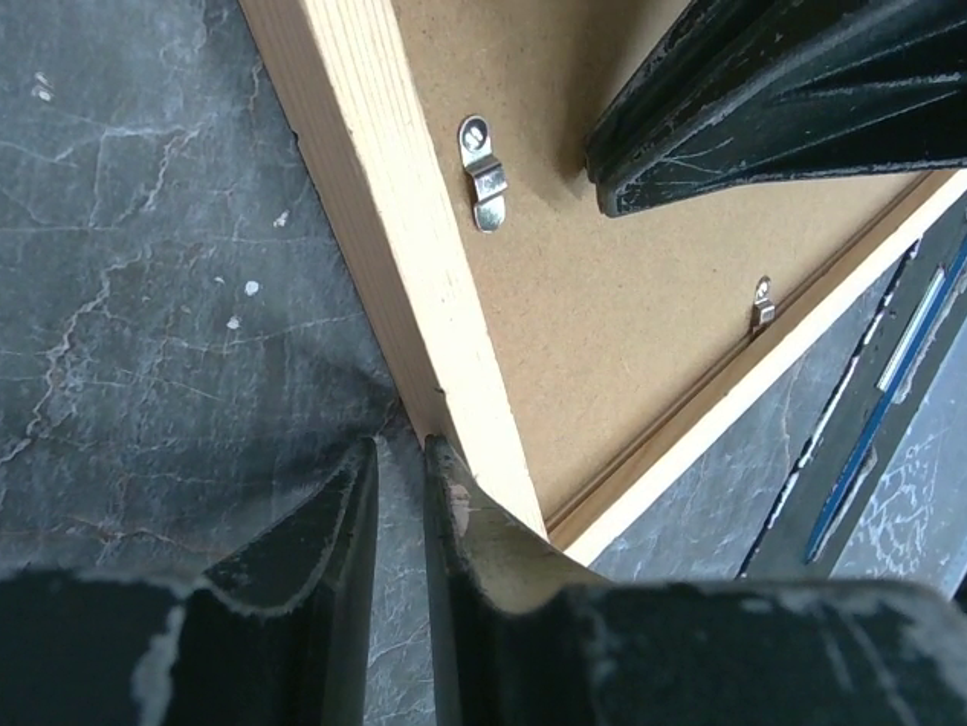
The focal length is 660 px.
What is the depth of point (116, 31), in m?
0.097
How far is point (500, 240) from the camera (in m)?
0.143
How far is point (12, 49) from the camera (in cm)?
9.0
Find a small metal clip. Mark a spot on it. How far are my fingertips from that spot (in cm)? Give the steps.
Where the fingertips would meet: at (397, 451), depth ≈ 14.9 cm
Small metal clip: at (761, 306), depth ≈ 21.4 cm
Forward = object depth - fingertip depth = 21.4 - 14.9 = 6.5 cm
Right of the fingertips ≈ 11.8 cm
Down from the fingertips ≈ -3.9 cm
Total distance = √(forward² + right² + down²) = √(6.5² + 11.8² + (-3.9)²) = 14.0 cm
